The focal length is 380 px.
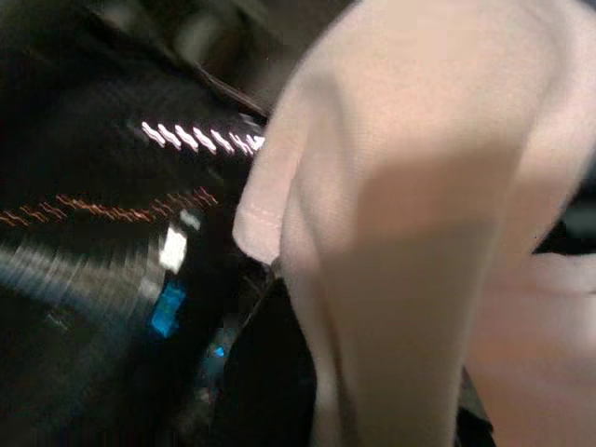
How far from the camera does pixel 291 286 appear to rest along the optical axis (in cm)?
6.1

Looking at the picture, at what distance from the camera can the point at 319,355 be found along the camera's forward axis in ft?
0.19
